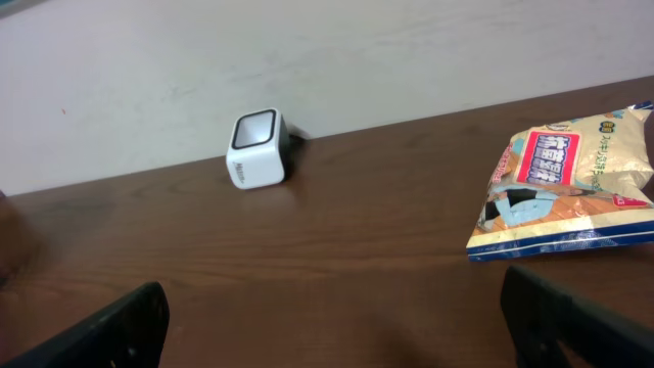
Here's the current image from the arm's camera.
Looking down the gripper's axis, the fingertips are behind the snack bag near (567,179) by 21.1 cm.
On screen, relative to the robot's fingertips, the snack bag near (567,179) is higher.
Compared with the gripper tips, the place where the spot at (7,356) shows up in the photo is lower.
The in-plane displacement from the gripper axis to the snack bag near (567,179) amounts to 22.6 cm right and 5.4 cm down.
